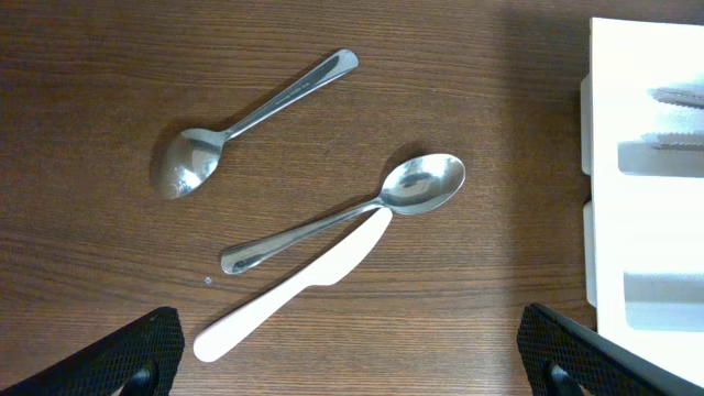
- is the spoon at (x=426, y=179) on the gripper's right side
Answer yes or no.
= yes
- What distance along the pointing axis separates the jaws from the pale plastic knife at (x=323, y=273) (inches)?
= 5.8
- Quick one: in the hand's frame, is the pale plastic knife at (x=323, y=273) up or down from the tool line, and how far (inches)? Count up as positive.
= -3.8
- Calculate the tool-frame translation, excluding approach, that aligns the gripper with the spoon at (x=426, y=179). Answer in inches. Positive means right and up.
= (2.2, -1.5)
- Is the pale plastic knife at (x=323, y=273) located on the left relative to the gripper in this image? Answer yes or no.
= yes
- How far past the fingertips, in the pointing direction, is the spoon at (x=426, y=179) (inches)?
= 7.3
